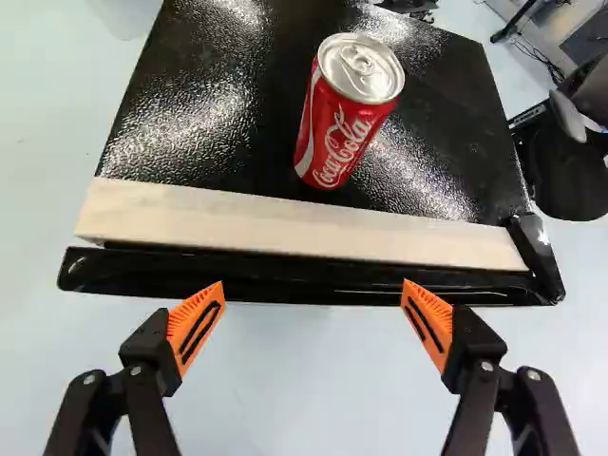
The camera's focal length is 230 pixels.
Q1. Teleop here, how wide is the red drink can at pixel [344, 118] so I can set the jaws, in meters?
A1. 0.053

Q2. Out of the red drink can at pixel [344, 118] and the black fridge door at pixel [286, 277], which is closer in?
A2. red drink can

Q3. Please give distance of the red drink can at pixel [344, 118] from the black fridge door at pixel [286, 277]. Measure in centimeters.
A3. 12.5

